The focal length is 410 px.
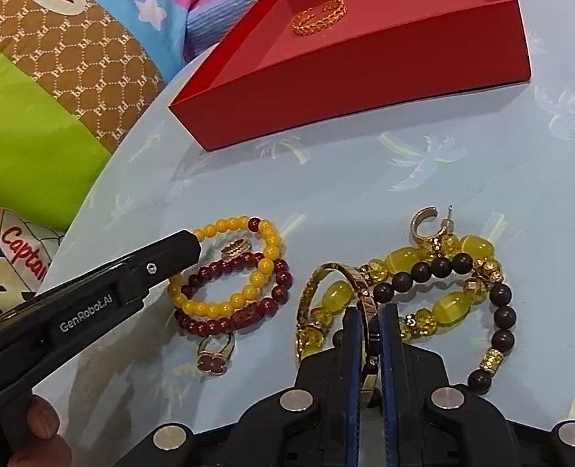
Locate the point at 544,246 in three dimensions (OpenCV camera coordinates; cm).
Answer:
(9.6, 0.5, 13.2)

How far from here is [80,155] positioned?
432 mm

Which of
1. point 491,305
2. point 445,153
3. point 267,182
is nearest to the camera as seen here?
point 491,305

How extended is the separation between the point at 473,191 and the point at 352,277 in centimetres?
6.5

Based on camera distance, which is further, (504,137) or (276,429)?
(504,137)

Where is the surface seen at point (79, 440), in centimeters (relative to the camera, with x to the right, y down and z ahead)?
(-13.7, 12.7, 20.8)

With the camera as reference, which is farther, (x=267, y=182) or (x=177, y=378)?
(x=267, y=182)

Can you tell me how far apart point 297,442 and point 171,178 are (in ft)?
0.928

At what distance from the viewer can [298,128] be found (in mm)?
265

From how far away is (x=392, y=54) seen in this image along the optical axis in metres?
0.198

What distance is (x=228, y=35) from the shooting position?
337mm

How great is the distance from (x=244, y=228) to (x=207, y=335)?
0.206 ft

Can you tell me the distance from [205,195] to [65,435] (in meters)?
0.193

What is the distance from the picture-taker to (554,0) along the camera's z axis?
0.699ft

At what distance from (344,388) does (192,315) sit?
0.138 meters

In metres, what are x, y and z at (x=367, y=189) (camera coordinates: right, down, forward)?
(0.039, -0.022, 0.199)

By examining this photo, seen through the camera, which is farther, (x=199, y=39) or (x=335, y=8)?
(x=199, y=39)

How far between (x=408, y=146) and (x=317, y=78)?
0.069 m

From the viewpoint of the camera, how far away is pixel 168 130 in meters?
0.395

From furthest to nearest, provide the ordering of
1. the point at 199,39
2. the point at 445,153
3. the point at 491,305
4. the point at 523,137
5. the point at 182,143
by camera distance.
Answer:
the point at 199,39
the point at 182,143
the point at 445,153
the point at 523,137
the point at 491,305

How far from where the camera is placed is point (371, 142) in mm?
218

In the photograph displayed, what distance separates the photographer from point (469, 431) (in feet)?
0.205

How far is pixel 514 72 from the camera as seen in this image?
180 millimetres
